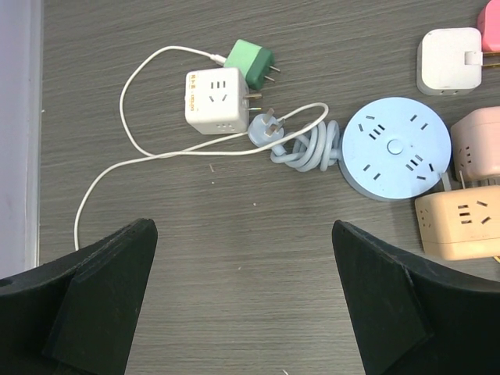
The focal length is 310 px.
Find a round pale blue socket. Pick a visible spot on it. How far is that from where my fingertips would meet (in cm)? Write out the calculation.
Where the fingertips would meet: at (243, 226), depth ≈ 14.9 cm
Round pale blue socket: at (396, 144), depth ≈ 29.1 cm
Ahead = object depth - fingertip depth = 29.1 - 14.9 = 14.2 cm
Right of the fingertips ≈ 14.2 cm
Down from the fingertips ≈ -6.1 cm
Straight-line distance = √(ahead² + right² + down²) = √(14.2² + 14.2² + (-6.1)²) = 21.0 cm
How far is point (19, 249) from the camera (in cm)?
43.0
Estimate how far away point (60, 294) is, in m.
0.074
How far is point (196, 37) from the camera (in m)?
0.383
